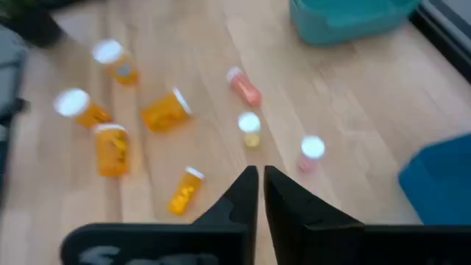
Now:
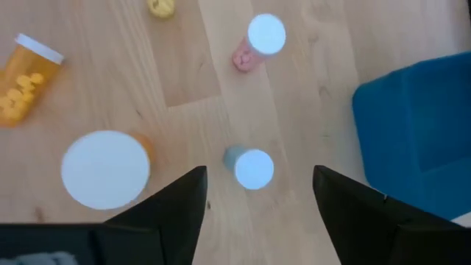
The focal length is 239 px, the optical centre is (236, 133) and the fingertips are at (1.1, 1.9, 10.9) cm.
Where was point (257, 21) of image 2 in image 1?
[305, 142]
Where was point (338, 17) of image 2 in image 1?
[366, 124]
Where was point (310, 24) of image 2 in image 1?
[347, 134]
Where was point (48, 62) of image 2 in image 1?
[197, 179]
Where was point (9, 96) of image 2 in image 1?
[178, 200]
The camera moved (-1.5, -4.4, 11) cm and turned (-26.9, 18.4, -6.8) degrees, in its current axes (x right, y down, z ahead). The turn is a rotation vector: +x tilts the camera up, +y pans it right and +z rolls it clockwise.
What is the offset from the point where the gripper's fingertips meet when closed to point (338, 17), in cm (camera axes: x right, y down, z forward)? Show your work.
Match in image 1: (366, 124)
Lens distortion: small
Without the rotation = (366, 124) rotated by (26.9, -18.4, 6.8) degrees = (294, 20)
Shift in x = 294 - 338 = -44 px
Pixels from centre = 294 - 236 = 58 px
Depth = (focal length * move right - pixels from centre * move ahead) / shift = (239 * (-1.5) - 58 * 11) / (-44) = (-358.5 - 638) / (-44) = -996.5 / (-44) = 22.6 cm
Right of the camera ≈ 9.8 cm
Down from the camera ≈ -11.1 cm
Offset = (right, down, depth) - fingertips = (9.8, -11.1, 22.6) - (1.1, 1.9, 10.9) = (8.7, -13.0, 11.7) cm
Is that point where the fingertips would close? no
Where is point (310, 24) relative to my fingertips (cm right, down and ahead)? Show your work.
Match in image 1: (347, 134)
Lens distortion: small
Without the rotation = (347, 134) rotated by (26.9, -18.4, 6.8) degrees = (275, 28)
Shift in x = 275 - 310 = -35 px
Pixels from centre = 275 - 236 = 39 px
Depth = (focal length * move right - pixels from centre * move ahead) / shift = (239 * (-1.5) - 39 * 11) / (-35) = (-358.5 - 429) / (-35) = -787.5 / (-35) = 22.5 cm
Right of the camera = (x - centre x) * depth / focal length = (310 - 236) * 22.5 / 239 = 7.0 cm
Down from the camera = (y - centre y) * depth / focal length = (24 - 133) * 22.5 / 239 = -10.3 cm
Offset = (right, down, depth) - fingertips = (7.0, -10.3, 22.5) - (1.1, 1.9, 10.9) = (5.9, -12.2, 11.6) cm
Is that point where the fingertips would close? no
